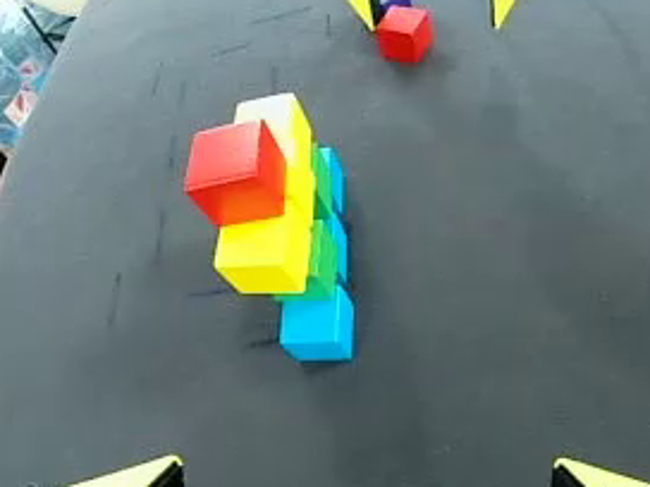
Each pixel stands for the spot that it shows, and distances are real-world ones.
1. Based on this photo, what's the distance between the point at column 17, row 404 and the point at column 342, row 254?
about 26.1 cm
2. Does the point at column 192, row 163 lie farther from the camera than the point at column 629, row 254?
no
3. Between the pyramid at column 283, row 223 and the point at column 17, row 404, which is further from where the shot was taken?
the point at column 17, row 404
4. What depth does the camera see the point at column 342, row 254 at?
about 27.6 cm
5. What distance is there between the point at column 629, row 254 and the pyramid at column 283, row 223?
about 18.9 cm
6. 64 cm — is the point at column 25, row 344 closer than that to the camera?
yes
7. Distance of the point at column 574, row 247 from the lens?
about 25.4 cm
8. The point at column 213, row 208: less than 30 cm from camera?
yes
